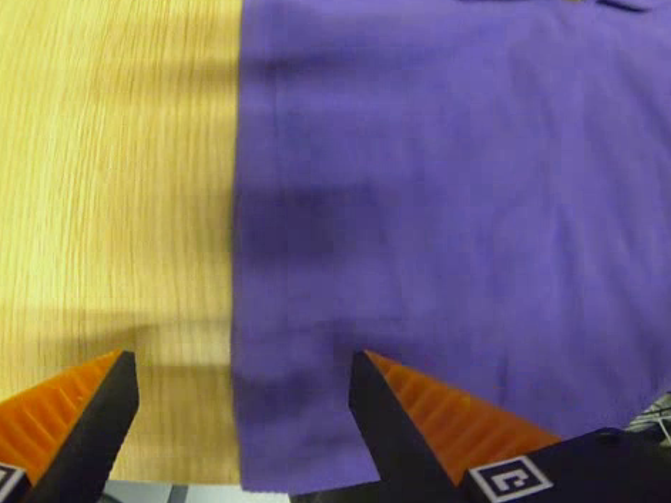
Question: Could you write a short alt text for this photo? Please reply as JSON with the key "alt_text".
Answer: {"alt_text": "A purple cloth on a light wood-grain surface, seen between two orange and black gripper fingers."}

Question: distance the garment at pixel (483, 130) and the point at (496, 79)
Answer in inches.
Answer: 1.6 inches.

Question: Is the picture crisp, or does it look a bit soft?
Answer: It looks a bit soft, with little fine detail visible in the fabric.

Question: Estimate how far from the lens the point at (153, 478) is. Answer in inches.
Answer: 6.3 inches.

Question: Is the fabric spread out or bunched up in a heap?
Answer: Spread out mostly flat

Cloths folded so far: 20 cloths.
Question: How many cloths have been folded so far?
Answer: So far, 20 cloths have been folded.

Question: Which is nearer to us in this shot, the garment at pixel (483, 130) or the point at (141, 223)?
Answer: The point at (141, 223).

